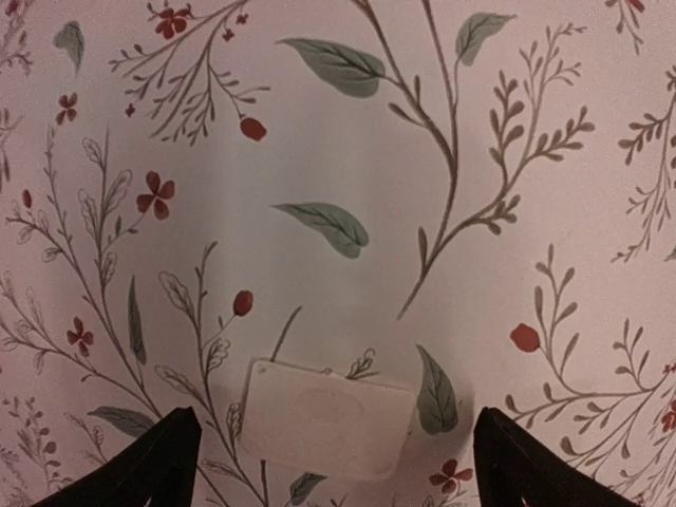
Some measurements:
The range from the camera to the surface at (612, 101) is 86 mm.
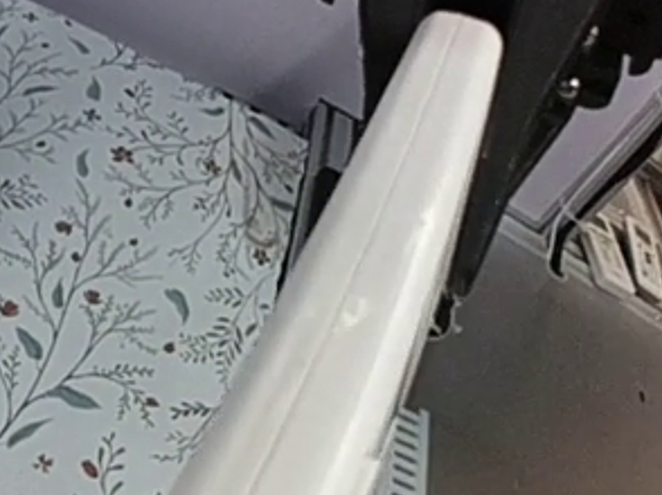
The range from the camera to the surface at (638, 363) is 764 mm.
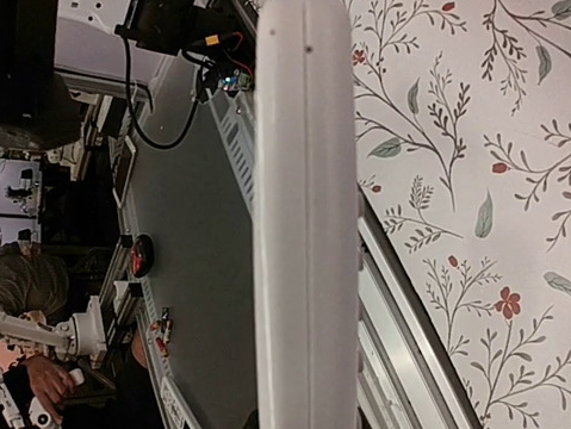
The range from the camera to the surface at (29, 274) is 2333 mm.
